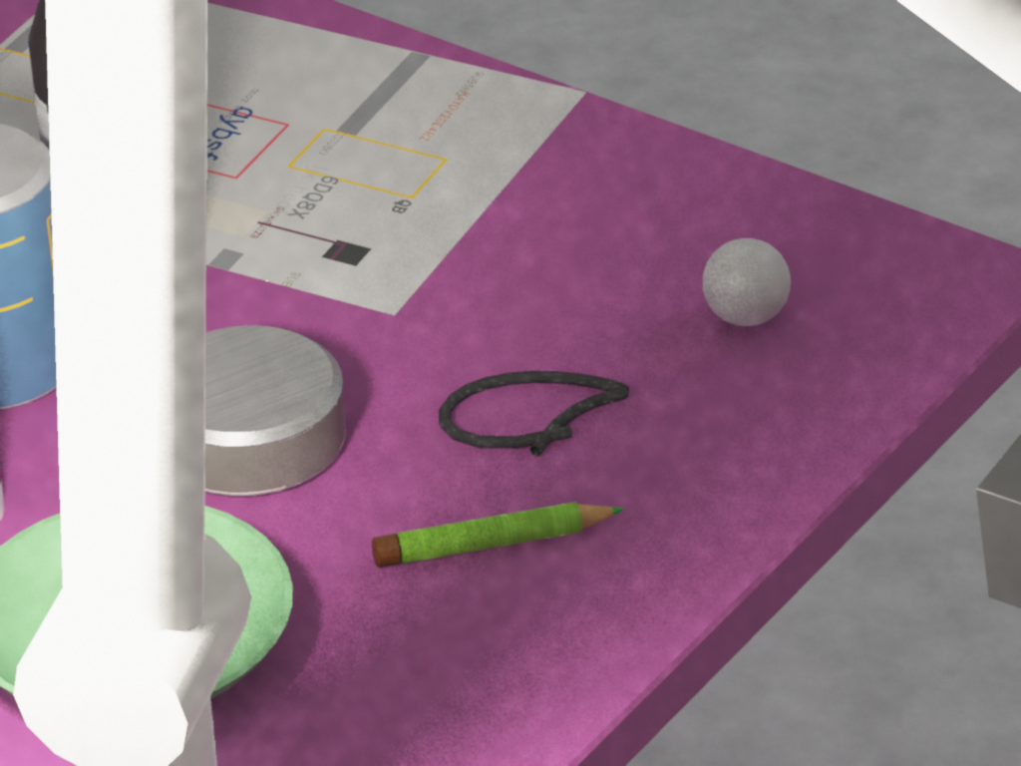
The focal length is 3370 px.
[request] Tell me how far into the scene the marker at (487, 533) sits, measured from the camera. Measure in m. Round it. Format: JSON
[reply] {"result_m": 1.4}
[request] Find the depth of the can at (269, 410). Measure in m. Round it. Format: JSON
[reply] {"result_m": 1.4}
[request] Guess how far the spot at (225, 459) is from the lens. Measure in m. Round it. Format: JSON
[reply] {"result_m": 1.4}
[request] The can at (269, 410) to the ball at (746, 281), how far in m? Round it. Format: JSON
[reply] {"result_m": 0.2}
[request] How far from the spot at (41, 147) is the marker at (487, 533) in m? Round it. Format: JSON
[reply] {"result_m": 0.3}
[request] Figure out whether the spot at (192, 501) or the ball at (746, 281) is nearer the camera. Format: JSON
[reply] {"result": "spot at (192, 501)"}
